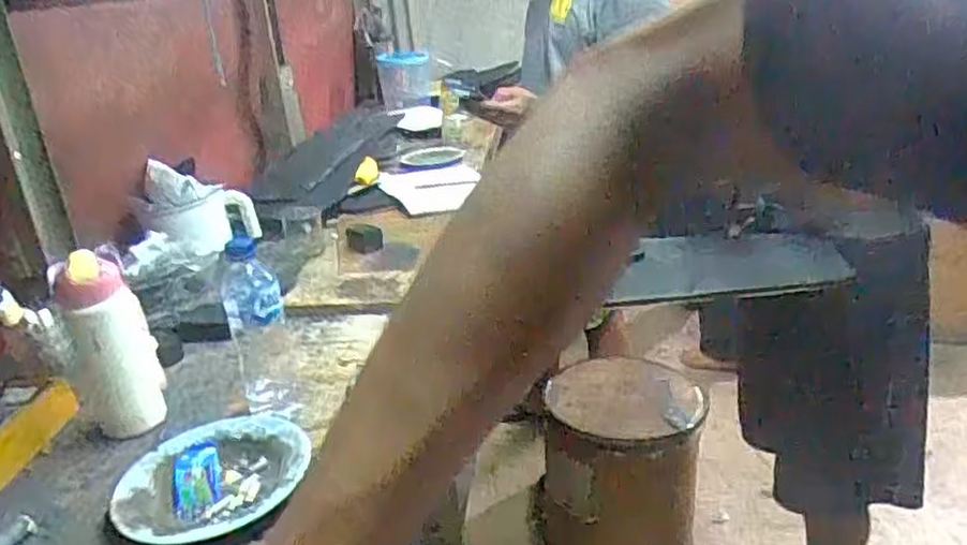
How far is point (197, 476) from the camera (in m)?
0.805
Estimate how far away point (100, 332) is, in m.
0.886
